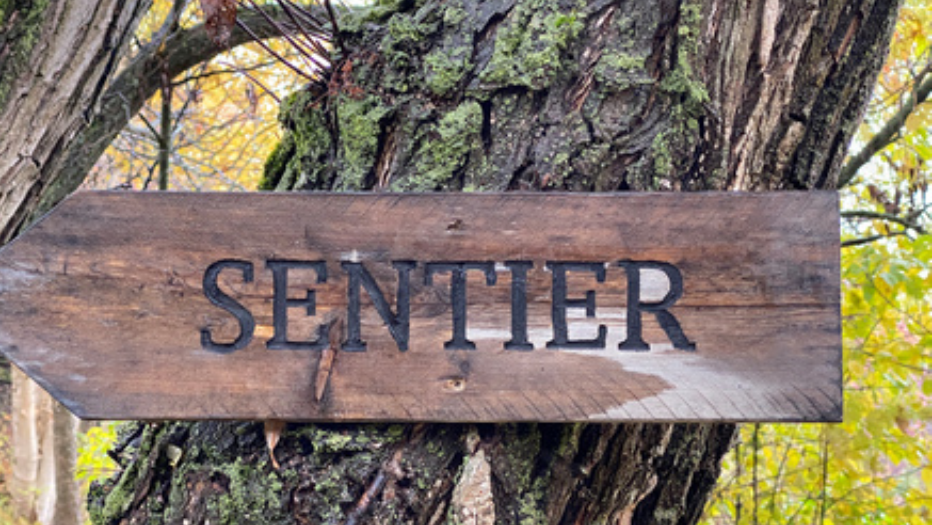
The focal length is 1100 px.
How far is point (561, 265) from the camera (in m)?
0.723
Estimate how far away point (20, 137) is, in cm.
91.4
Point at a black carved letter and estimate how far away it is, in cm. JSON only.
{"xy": [227, 306], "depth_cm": 72.1}
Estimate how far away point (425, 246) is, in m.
0.720
